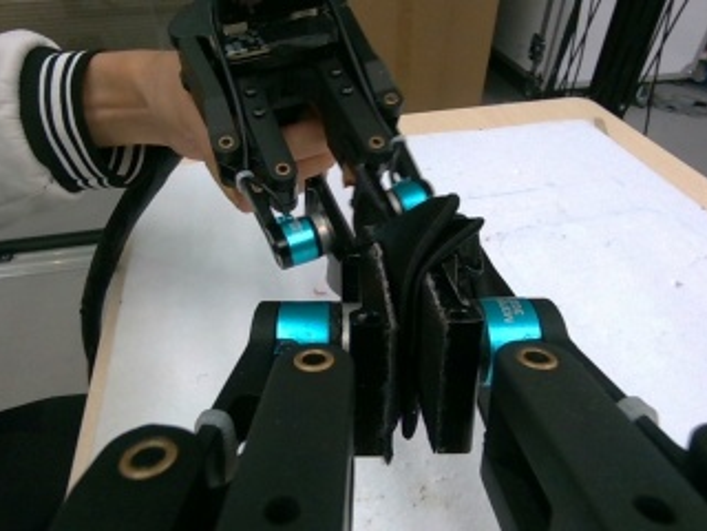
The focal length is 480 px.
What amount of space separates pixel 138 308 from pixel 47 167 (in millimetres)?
119

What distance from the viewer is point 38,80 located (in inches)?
9.98

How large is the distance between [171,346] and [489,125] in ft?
1.513

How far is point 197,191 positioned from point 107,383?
0.221 meters

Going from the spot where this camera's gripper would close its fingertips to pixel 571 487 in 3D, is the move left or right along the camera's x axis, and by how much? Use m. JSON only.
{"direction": "right", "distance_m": 0.016}

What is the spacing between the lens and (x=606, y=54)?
1.241m

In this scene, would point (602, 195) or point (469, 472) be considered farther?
point (602, 195)

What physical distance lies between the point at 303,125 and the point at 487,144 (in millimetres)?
377

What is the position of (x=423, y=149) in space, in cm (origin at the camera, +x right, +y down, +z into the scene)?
(7.6, -12.6, 52.4)

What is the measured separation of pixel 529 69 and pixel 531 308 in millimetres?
2227

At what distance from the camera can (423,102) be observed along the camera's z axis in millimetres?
1944

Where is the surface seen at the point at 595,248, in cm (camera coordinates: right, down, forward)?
(19.9, -1.4, 39.7)

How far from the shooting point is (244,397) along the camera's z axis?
0.075 metres

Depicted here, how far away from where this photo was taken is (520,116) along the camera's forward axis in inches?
24.15

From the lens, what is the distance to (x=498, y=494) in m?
0.074

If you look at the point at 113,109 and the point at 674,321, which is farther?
the point at 674,321

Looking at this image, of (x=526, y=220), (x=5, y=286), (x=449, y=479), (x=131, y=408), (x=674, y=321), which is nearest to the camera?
(x=449, y=479)

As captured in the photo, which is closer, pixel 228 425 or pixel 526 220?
pixel 228 425

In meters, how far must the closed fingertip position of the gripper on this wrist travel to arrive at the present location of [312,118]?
0.117

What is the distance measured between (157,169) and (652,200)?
0.429m

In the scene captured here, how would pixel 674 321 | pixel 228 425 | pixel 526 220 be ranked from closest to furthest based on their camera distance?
pixel 228 425, pixel 674 321, pixel 526 220

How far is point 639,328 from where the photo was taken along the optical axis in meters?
0.332

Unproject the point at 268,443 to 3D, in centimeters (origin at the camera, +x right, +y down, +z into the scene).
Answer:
(-1.0, 2.0, 5.5)

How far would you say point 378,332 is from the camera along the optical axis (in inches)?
3.31

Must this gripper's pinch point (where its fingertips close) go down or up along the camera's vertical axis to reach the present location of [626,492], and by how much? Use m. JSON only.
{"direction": "down", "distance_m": 0.016}

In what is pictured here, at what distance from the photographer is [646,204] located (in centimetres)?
44.3

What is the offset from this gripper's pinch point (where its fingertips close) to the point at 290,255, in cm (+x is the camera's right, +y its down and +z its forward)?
(-2.7, -0.9, 4.2)
